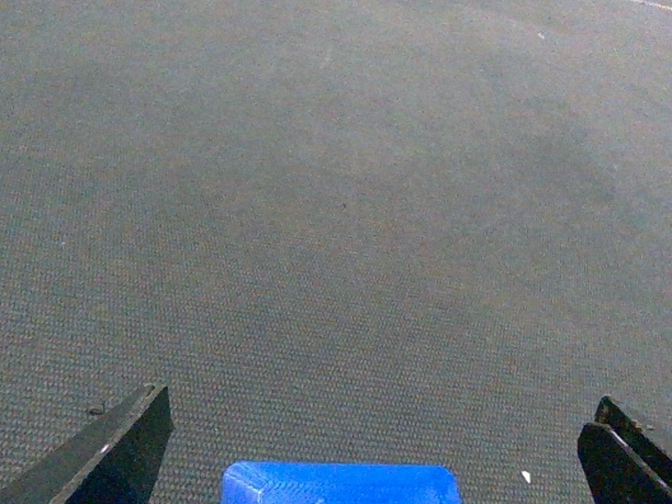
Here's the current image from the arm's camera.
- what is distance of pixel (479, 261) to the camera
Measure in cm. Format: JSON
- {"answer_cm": 26}
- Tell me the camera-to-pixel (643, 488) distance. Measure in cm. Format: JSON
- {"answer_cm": 8}
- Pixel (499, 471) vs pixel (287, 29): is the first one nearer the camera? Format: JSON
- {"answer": true}
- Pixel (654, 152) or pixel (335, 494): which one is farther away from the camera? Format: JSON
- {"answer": "pixel (654, 152)"}
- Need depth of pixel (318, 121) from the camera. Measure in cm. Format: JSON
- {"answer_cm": 35}
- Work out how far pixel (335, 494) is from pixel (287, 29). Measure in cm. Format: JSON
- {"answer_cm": 48}
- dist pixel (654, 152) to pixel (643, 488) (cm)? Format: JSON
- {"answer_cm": 45}
